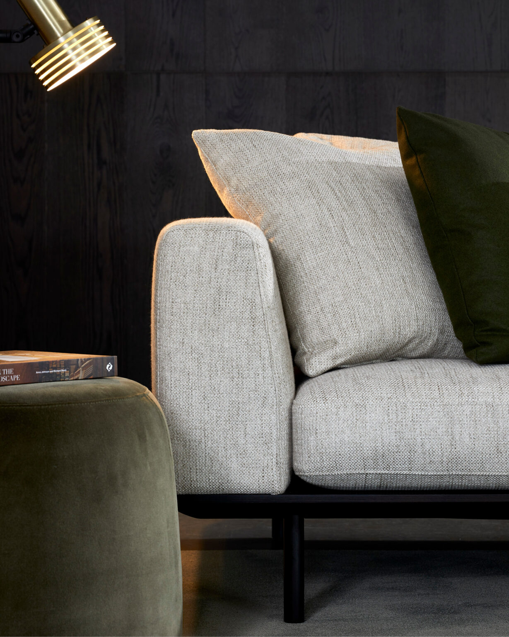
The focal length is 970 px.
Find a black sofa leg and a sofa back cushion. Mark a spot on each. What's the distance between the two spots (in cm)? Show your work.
Black sofa leg: pixel (293, 569), depth ≈ 145.3 cm
Sofa back cushion: pixel (336, 242), depth ≈ 154.5 cm
Gap across the image ≈ 50.1 cm
Depth gap = 154.5 - 145.3 = 9.2 cm
Distance = √(gap across the image² + depth gap²) = √(50.1² + 9.2²) = 50.9 cm
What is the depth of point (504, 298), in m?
1.500
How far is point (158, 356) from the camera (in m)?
1.445
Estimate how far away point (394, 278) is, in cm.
156.0
